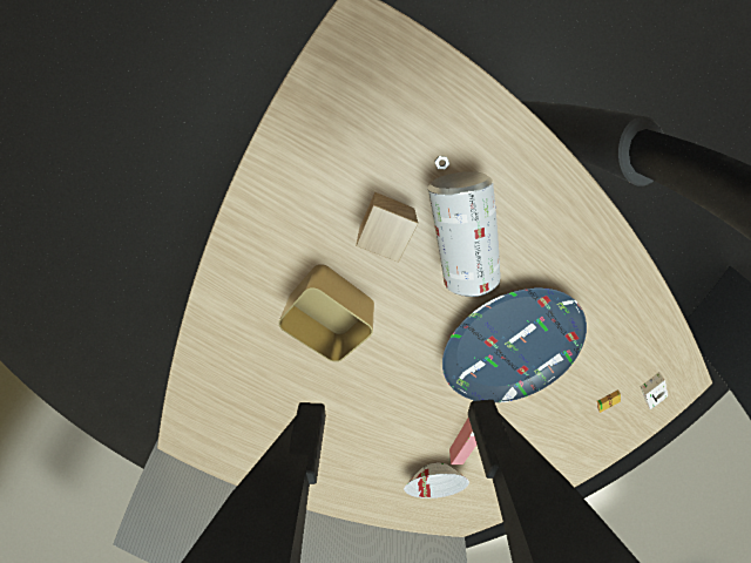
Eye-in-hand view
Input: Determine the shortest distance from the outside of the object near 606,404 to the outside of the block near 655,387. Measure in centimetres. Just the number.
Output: 6.2
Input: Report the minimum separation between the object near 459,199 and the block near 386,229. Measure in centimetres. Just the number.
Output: 1.6
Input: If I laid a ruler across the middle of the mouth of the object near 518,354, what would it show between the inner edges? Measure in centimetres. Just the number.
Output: 22.7
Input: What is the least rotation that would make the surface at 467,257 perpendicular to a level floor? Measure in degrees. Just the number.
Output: 76
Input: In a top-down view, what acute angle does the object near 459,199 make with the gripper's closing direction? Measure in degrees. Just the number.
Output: 76
